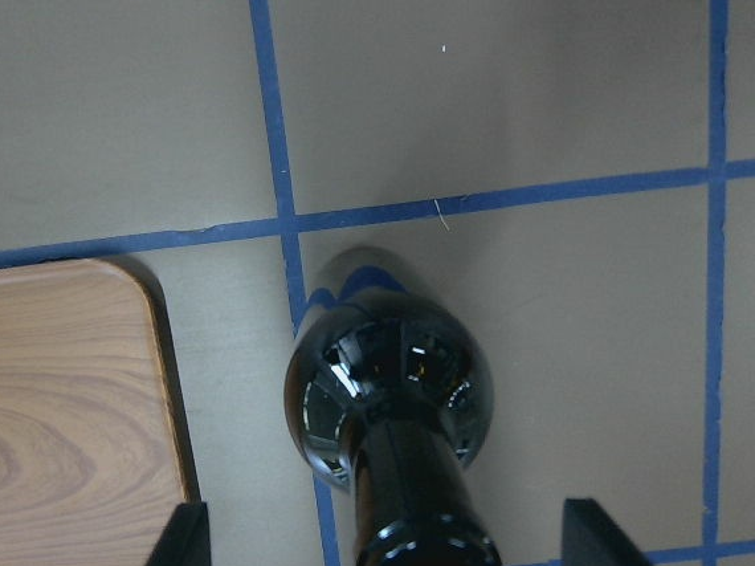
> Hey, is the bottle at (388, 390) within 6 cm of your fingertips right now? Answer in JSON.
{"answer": true}
